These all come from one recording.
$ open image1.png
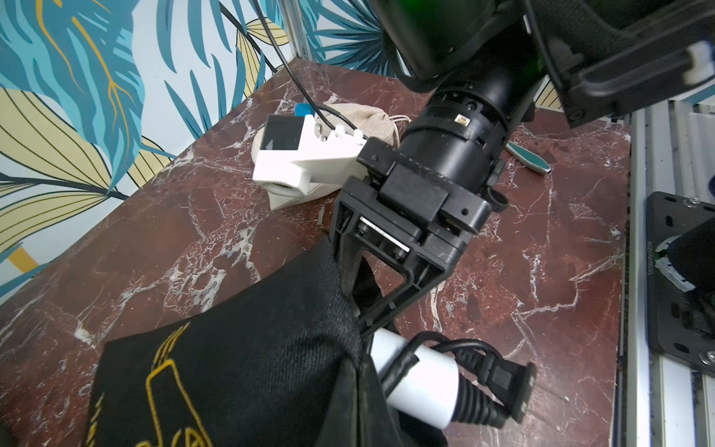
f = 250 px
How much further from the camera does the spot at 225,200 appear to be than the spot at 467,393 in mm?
289 mm
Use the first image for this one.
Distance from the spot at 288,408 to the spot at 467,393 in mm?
94 mm
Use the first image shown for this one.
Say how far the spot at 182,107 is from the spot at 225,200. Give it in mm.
242 mm
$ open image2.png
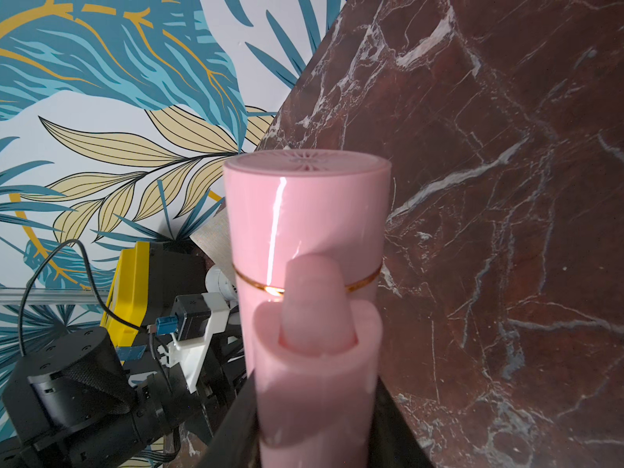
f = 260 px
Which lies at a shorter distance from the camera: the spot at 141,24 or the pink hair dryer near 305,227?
the pink hair dryer near 305,227
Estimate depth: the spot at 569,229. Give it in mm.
173 mm
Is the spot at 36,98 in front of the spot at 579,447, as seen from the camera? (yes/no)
no
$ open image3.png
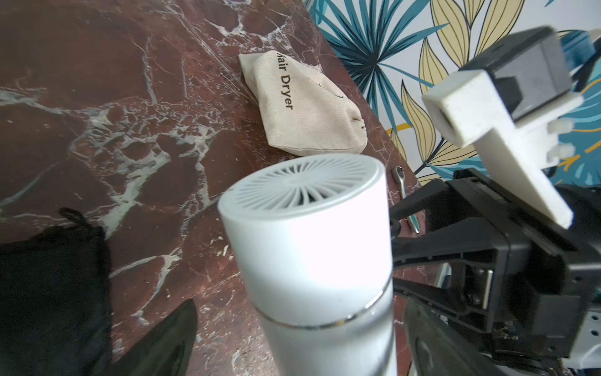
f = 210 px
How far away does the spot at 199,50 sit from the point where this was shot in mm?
331 mm
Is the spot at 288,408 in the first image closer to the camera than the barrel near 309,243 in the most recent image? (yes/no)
no
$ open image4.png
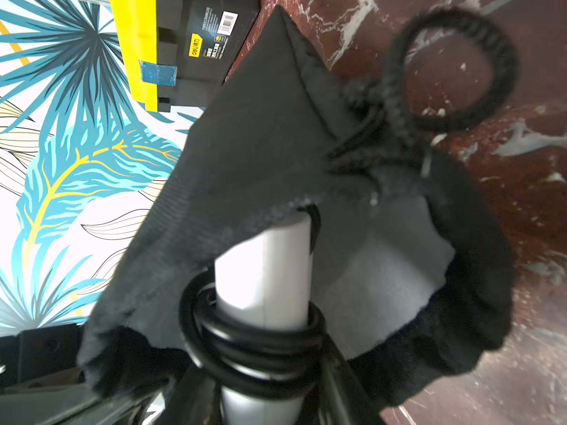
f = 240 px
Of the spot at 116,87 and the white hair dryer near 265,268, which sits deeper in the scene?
the spot at 116,87
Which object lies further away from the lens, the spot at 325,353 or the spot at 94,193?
the spot at 94,193
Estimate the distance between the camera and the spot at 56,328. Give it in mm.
135 mm
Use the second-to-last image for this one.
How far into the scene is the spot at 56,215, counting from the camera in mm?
188 mm
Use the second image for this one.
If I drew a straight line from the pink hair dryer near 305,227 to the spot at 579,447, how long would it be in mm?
214 mm
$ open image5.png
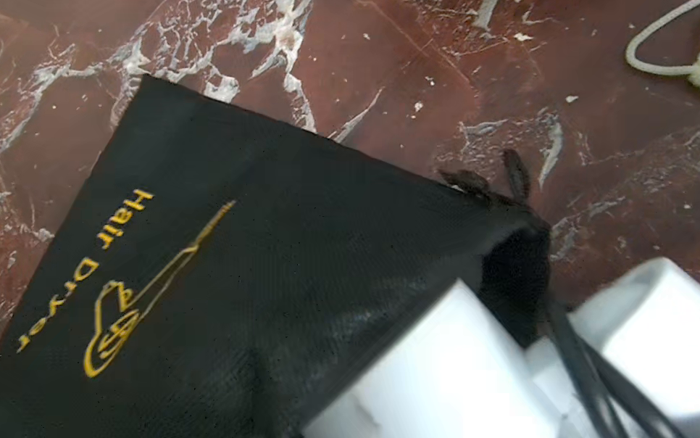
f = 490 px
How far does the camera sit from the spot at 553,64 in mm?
271 mm
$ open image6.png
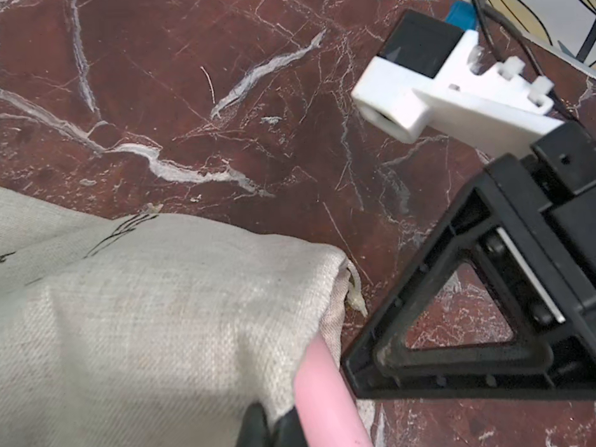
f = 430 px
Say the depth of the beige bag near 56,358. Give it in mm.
127 mm
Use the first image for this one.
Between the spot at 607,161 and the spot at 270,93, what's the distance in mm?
640 mm
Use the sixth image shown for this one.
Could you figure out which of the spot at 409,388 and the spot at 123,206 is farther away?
the spot at 123,206
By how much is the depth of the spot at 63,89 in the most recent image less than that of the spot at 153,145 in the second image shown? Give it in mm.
239 mm
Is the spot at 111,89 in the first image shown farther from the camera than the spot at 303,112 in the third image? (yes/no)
yes
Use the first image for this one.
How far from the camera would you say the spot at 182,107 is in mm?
503 mm
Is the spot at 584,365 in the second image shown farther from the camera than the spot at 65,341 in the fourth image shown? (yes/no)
yes
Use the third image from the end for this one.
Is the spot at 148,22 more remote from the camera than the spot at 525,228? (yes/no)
yes
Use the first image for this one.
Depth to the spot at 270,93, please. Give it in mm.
578 mm
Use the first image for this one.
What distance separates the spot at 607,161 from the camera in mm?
371 mm
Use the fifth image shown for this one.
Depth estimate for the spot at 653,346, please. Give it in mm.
115 mm
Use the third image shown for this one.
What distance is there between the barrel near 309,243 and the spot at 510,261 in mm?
114 mm
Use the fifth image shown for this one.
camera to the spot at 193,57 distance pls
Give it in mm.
289 mm
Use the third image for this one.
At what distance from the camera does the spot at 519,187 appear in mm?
117 mm
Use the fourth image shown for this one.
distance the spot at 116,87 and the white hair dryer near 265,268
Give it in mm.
752 mm
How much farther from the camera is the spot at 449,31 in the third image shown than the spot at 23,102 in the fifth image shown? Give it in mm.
163 mm
